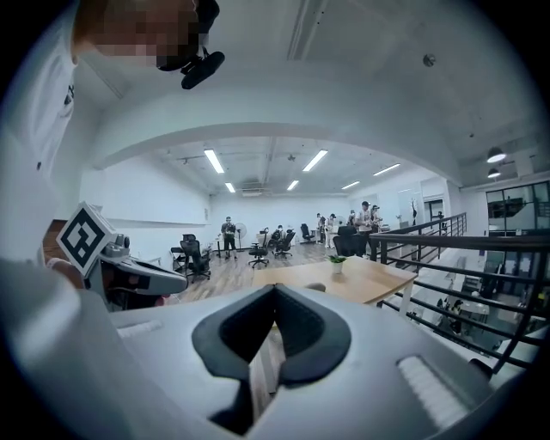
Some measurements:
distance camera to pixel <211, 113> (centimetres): 97
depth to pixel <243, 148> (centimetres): 336
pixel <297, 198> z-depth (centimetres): 615
